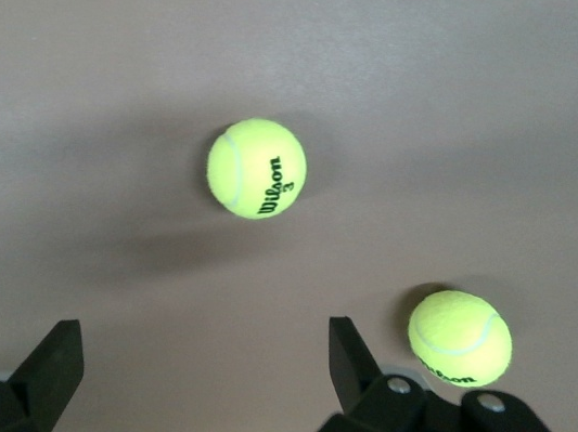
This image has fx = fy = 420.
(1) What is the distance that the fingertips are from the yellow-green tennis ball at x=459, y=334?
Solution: 21.8 cm
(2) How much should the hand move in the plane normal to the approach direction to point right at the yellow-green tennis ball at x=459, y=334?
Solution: right by 17.0 cm; down by 6.7 cm
